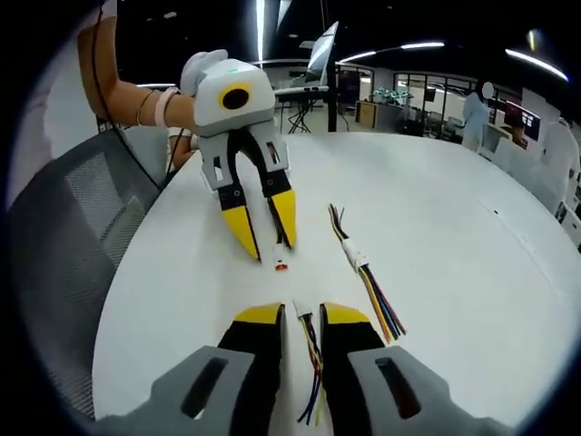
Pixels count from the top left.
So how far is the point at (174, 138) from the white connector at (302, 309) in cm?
Around 86.3 cm.
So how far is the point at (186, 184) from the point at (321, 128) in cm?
Around 327.6 cm.
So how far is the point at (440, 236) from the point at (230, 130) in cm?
Around 26.1 cm.
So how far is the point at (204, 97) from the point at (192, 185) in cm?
Around 21.4 cm.
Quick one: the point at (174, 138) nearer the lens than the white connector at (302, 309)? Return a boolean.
false
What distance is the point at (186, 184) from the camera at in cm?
Approximately 30.7 cm.
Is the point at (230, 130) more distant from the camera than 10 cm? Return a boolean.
true
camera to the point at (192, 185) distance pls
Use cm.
I'd estimate 30.1 cm.
